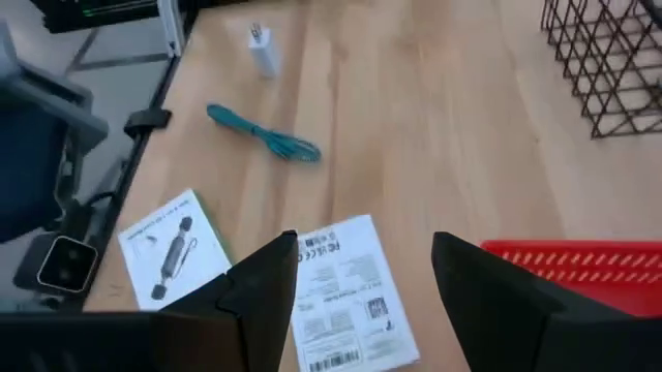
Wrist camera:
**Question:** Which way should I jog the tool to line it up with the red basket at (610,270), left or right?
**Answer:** right

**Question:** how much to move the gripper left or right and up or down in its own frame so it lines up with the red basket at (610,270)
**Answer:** 172 millimeters to the right; 71 millimeters down

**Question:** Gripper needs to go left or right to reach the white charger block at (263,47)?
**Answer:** left

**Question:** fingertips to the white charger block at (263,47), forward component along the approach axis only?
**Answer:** 320 millimeters

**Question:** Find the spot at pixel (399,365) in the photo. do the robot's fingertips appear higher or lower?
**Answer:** higher

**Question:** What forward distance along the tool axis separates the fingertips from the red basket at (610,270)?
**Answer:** 90 millimeters

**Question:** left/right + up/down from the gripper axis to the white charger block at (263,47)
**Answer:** 91 millimeters to the left; 73 millimeters up

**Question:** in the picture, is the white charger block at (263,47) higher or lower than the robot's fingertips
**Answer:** higher

